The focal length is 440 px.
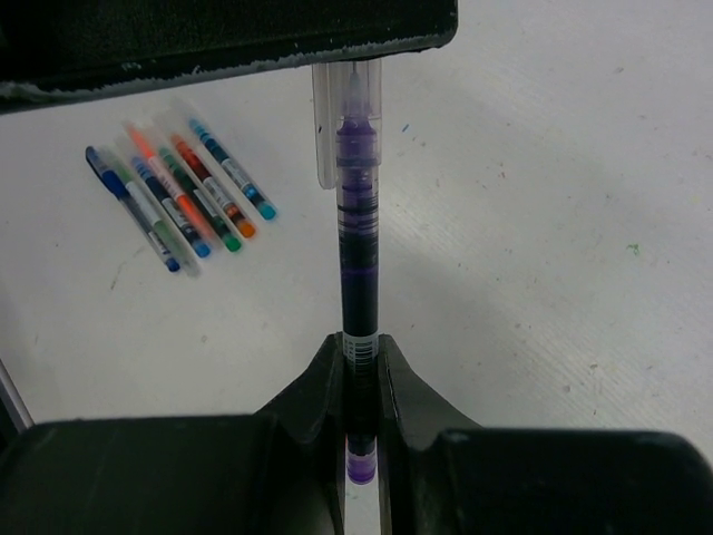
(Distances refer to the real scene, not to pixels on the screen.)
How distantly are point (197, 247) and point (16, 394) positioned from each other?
19.2cm

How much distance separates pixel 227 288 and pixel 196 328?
0.036 metres

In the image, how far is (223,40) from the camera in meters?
0.069

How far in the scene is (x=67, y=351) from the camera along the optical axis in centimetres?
33.7

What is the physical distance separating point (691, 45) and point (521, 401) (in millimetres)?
234

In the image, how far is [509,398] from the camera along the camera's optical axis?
0.244 m

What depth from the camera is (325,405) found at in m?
0.087

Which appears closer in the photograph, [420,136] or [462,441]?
[462,441]

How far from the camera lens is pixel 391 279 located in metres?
0.278

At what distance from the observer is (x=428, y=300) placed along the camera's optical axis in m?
0.268

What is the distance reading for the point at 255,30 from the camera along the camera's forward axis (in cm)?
7.1

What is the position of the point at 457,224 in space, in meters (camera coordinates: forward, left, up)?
(0.274, -0.057, 0.031)

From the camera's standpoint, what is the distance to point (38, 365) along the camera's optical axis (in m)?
0.342

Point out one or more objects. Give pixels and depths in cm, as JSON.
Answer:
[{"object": "purple pen", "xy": [359, 256], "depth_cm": 10.7}]

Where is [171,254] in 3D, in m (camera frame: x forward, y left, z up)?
(0.323, 0.144, 0.015)

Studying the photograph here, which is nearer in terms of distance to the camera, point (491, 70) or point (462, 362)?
point (462, 362)

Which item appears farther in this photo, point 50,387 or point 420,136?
point 50,387

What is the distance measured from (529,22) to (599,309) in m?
0.195
